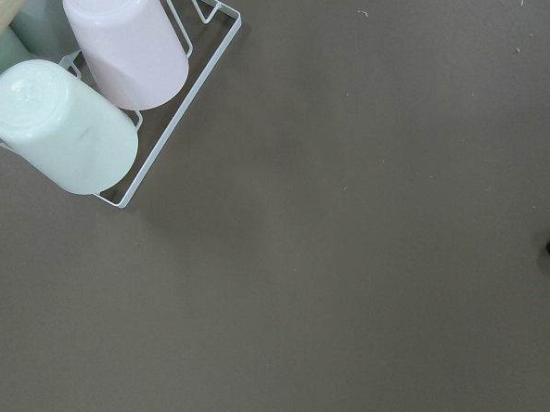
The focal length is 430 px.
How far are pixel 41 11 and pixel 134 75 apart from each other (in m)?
0.078

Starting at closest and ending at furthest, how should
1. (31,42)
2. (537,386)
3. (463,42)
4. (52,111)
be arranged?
(52,111) < (31,42) < (537,386) < (463,42)

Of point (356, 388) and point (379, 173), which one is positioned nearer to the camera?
point (356, 388)

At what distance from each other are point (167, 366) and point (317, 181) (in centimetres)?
22.0

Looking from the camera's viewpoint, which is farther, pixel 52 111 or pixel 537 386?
pixel 537 386

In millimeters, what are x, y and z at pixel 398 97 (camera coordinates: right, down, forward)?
(121, -106, 424)

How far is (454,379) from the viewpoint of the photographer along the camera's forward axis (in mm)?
385

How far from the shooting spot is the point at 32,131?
25.9 cm

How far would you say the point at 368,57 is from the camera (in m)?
0.431

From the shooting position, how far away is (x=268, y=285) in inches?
15.81

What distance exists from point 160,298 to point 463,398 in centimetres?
28.6

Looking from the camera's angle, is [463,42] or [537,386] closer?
[537,386]

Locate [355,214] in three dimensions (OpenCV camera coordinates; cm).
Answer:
(7.6, 0.8, 40.9)

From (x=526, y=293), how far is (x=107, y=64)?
401 mm

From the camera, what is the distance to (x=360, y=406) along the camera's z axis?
0.384 meters

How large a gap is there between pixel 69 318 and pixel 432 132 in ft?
1.272

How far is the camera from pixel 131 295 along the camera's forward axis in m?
0.404

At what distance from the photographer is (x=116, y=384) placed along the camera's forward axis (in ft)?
1.288

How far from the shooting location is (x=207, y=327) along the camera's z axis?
0.398 meters

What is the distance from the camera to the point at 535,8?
0.433m

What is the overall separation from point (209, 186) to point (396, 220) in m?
0.181

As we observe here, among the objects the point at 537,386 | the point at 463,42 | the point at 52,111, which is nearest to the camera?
the point at 52,111

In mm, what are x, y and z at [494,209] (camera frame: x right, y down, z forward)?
(206, 3, 406)
